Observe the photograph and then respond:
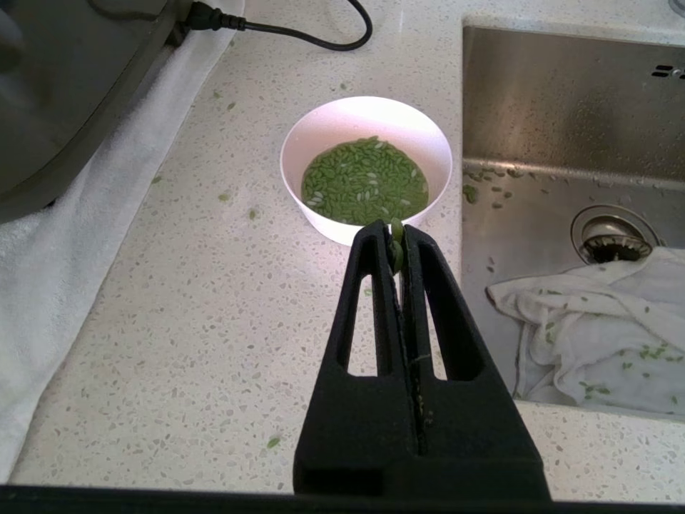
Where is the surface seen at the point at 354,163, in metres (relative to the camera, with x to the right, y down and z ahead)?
(0.010, -0.078, 0.386)

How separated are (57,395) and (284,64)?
35.6cm

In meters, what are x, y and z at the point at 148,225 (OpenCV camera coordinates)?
(-0.158, -0.026, 0.377)

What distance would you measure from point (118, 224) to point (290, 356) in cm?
18.2

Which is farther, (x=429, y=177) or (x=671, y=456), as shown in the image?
(x=429, y=177)

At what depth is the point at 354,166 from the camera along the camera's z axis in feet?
1.261

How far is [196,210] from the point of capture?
38.4cm

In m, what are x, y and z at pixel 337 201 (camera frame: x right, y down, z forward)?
(-0.004, -0.044, 0.368)

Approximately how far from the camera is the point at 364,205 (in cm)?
36.6

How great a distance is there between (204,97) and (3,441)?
0.324 metres

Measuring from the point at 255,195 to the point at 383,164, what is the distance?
0.364 ft

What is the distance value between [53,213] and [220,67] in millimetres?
216

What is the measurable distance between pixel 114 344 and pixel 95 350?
13mm

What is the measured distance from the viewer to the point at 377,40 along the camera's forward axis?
1.599ft

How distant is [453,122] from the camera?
42.9 cm

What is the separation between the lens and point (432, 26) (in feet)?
1.633

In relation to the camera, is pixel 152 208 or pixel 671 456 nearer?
pixel 671 456

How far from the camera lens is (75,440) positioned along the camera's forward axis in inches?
11.66

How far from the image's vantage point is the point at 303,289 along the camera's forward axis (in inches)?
13.57

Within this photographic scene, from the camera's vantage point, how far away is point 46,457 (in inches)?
11.47
